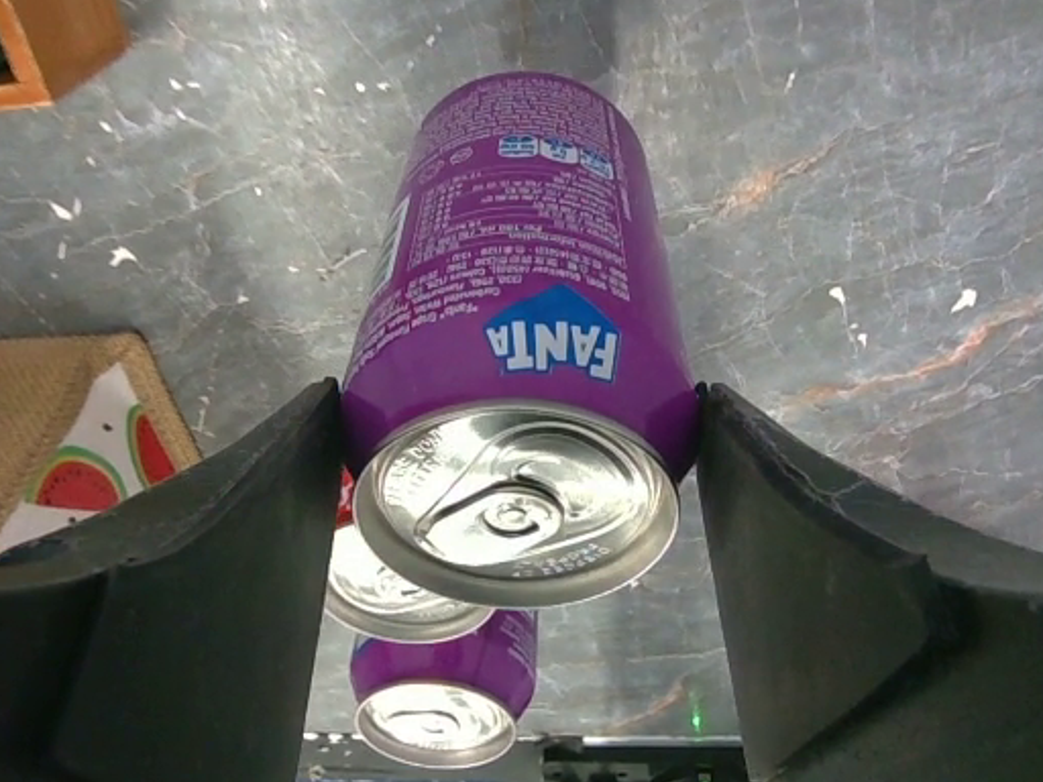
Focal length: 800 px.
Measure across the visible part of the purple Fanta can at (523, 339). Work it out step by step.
Real span ≈ 5.7 cm
Endpoints: (352, 360), (677, 322)
Apparent span = √((677 − 352)² + (360 − 322)²) = 327 px
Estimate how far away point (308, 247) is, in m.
0.292
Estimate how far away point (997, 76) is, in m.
0.246
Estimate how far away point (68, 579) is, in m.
0.062
